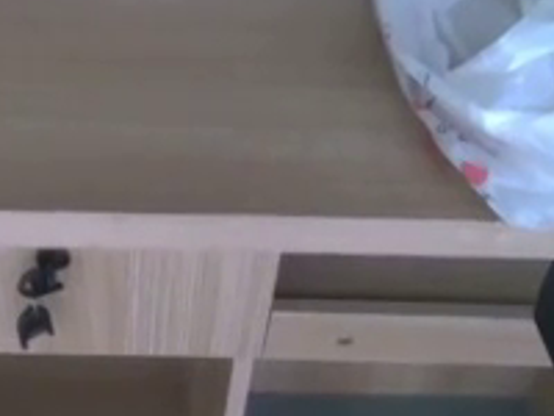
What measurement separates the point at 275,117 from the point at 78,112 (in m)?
0.120

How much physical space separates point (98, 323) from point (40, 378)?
0.481 metres

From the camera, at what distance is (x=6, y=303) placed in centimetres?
53.6

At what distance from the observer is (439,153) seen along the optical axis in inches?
22.78

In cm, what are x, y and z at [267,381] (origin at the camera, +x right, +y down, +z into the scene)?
(-1.4, 22.1, 117.4)

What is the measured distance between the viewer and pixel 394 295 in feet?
2.003

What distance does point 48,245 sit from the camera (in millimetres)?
498

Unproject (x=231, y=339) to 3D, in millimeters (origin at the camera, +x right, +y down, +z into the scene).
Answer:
(-30, 85, 591)

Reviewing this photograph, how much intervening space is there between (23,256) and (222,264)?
11.7cm

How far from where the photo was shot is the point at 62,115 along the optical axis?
0.556 meters

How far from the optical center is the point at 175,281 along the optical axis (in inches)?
21.74

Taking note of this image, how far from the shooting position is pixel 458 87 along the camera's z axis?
0.510 meters

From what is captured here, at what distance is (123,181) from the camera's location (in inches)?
20.42

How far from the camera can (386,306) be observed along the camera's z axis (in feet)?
1.972

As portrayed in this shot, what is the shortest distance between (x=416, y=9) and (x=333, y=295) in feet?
0.578

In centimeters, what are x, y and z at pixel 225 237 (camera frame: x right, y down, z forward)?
(-3.0, 1.7, 51.6)
